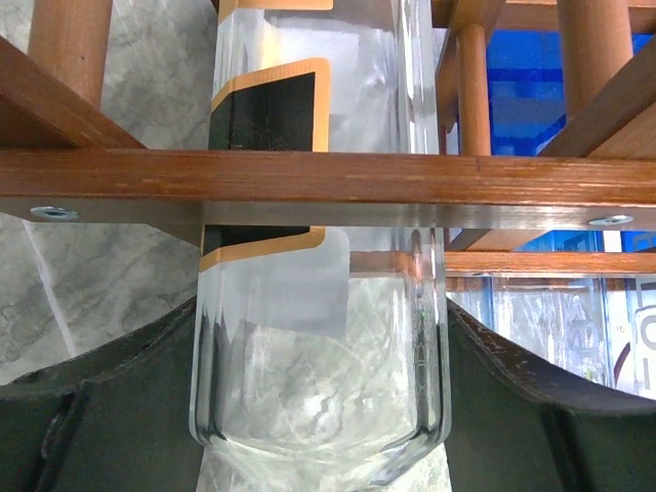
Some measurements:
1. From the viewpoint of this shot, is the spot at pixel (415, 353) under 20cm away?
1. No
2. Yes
2
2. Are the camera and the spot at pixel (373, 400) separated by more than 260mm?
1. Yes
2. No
2
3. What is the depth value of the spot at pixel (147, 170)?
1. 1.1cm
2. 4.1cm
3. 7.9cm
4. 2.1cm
3
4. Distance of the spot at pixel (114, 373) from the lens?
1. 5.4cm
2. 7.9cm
2
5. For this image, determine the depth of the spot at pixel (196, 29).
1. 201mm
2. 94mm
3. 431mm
1
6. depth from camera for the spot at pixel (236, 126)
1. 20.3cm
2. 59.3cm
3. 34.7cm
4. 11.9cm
4
